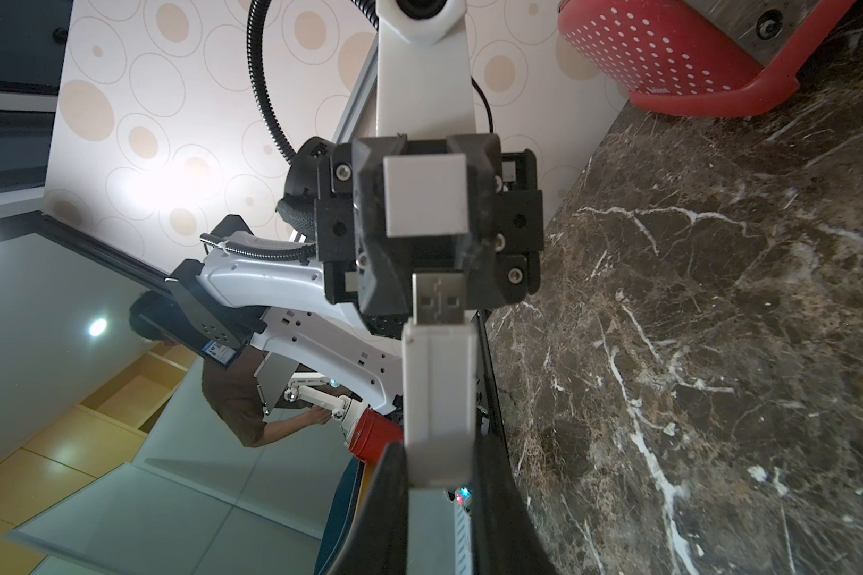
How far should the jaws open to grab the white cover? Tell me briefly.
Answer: The white cover measures 0.018 m across.
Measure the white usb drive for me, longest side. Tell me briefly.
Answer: From one end to the other, the white usb drive is roughly 0.051 m.
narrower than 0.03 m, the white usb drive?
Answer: yes
